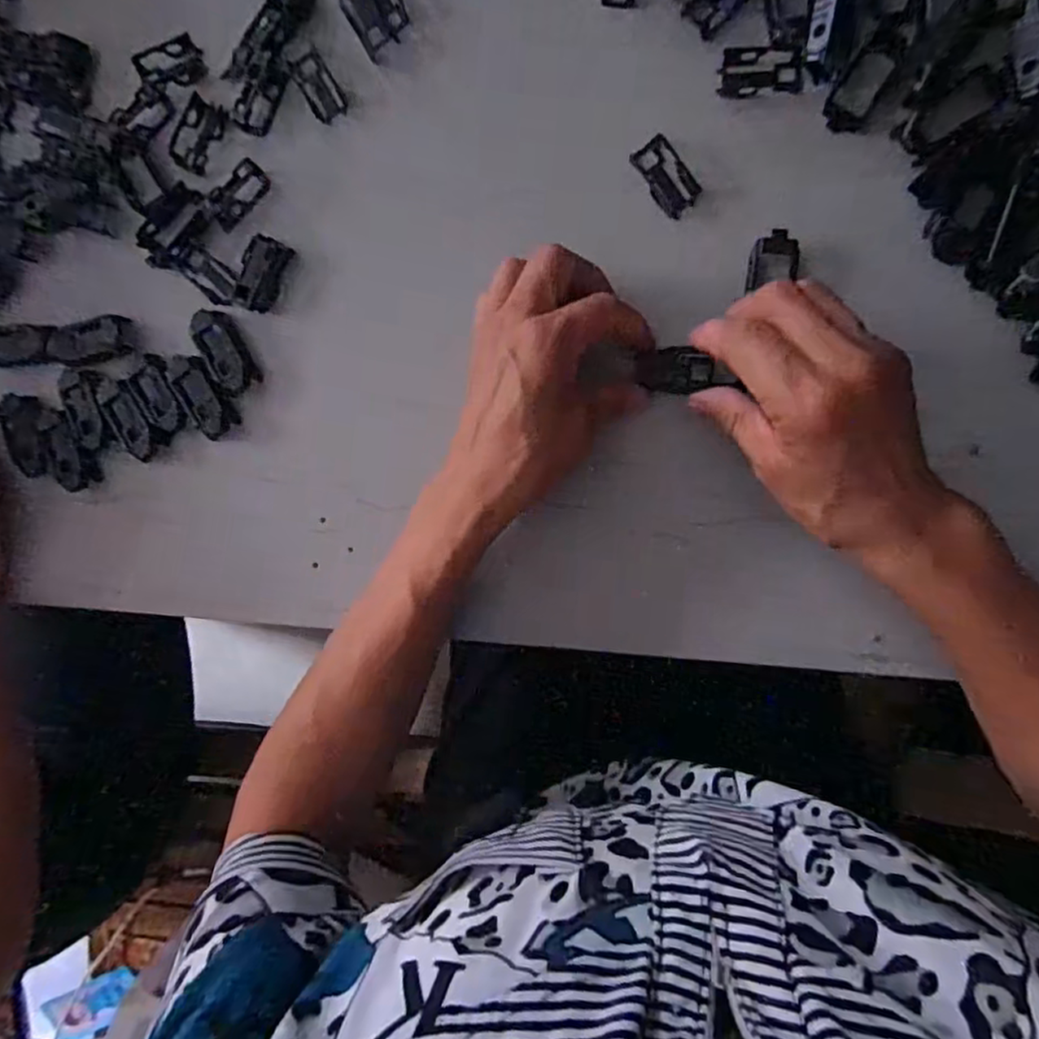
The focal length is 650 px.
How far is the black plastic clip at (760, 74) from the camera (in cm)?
33.0
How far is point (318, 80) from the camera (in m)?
0.36
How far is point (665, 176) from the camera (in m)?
0.33
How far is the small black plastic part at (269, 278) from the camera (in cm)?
36.9
